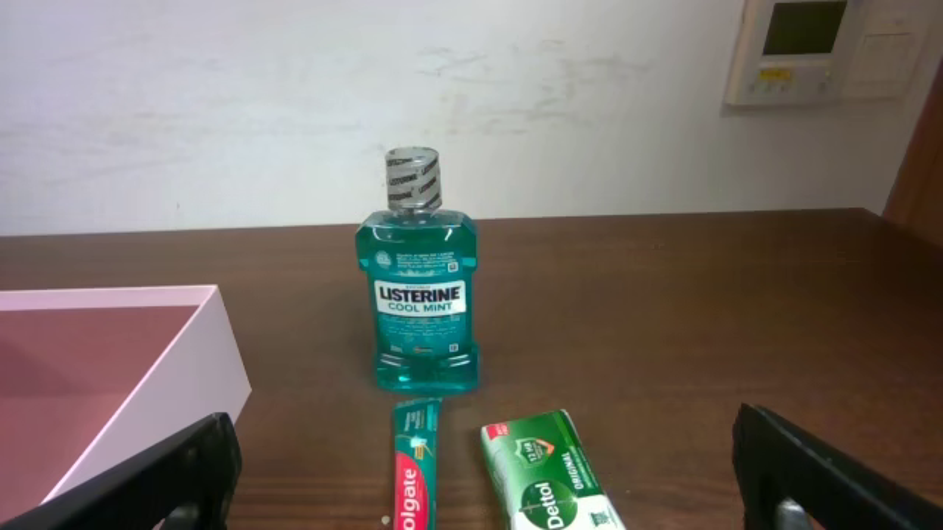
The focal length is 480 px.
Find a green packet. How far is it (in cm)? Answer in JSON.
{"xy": [545, 480], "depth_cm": 25.7}
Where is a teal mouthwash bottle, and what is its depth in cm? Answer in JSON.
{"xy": [417, 237], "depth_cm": 29.8}
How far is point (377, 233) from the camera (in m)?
0.300
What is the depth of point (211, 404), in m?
0.297
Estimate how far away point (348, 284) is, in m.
0.496
